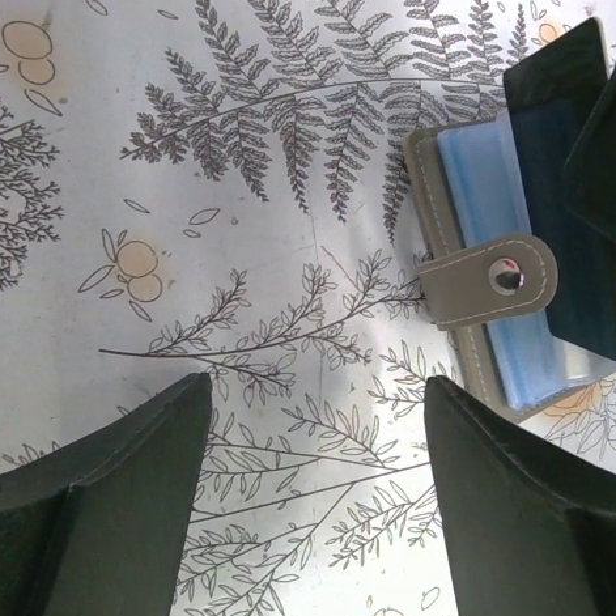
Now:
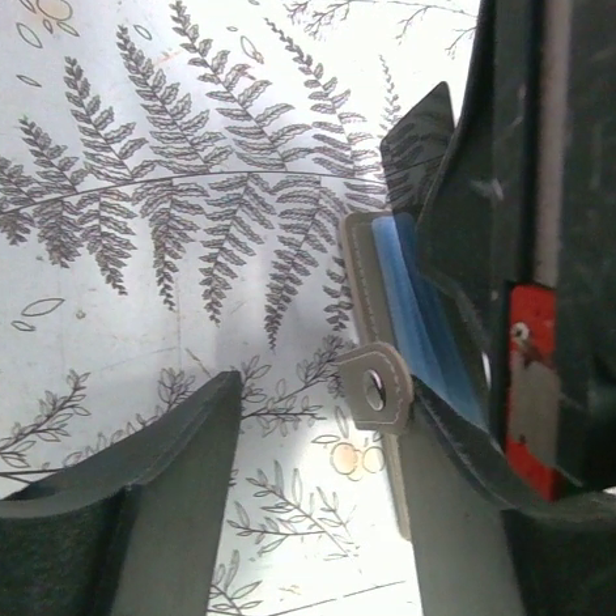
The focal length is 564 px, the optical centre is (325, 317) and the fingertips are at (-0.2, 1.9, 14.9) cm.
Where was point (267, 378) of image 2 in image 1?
[389, 269]
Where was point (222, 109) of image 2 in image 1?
[330, 24]
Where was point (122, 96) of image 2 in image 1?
[244, 20]
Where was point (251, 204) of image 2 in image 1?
[363, 112]
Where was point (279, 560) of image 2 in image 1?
[411, 423]
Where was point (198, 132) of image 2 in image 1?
[311, 49]
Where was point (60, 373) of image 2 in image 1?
[225, 271]
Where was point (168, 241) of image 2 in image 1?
[297, 151]
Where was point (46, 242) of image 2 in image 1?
[200, 160]
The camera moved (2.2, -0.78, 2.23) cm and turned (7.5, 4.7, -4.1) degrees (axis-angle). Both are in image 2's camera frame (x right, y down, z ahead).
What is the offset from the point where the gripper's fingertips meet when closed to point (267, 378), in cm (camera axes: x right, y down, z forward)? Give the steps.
In image 1: (389, 269)
Lens distortion: small
Without the rotation = (389, 269) rotated by (-7.5, -4.7, 4.1) degrees = (343, 346)
Parallax in x = 343 - 267 = 76 px
Pixels from centre = 343 - 325 = 18 px
Depth = (focal length * move right - pixels from centre * move ahead) / parallax = (564 * 2.2 - 18 * 2.23) / 76 = (1240.8 - 40.14) / 76 = 1200.66 / 76 = 15.8 cm
Right of the camera = (x - centre x) * depth / focal length = (267 - 325) * 15.8 / 564 = -1.6 cm
Down from the camera = (y - centre y) * depth / focal length = (378 - 317) * 15.8 / 564 = 1.7 cm
Offset = (right, down, depth) - fingertips = (-1.6, 1.7, 15.8) - (-0.2, 1.9, 14.9) = (-1.4, -0.2, 0.9) cm
If I closed now, would that point be between the fingertips? maybe
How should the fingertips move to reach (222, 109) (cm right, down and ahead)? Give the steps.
In image 1: (330, 24)
Lens distortion: small
Without the rotation = (330, 24) rotated by (-7.5, -4.7, 4.1) degrees = (302, 111)
Parallax in x = 302 - 222 = 80 px
Pixels from centre = 302 - 325 = -23 px
Depth = (focal length * move right - pixels from centre * move ahead) / parallax = (564 * 2.2 - (-23) * 2.23) / 80 = (1240.8 - (-51.29)) / 80 = 1292.09 / 80 = 16.2 cm
Right of the camera = (x - centre x) * depth / focal length = (222 - 325) * 16.2 / 564 = -3.0 cm
Down from the camera = (y - centre y) * depth / focal length = (109 - 317) * 16.2 / 564 = -6.0 cm
Offset = (right, down, depth) - fingertips = (-3.0, -6.0, 16.2) - (-0.2, 1.9, 14.9) = (-2.8, -7.9, 1.3) cm
If I closed now, would that point be between the fingertips? no
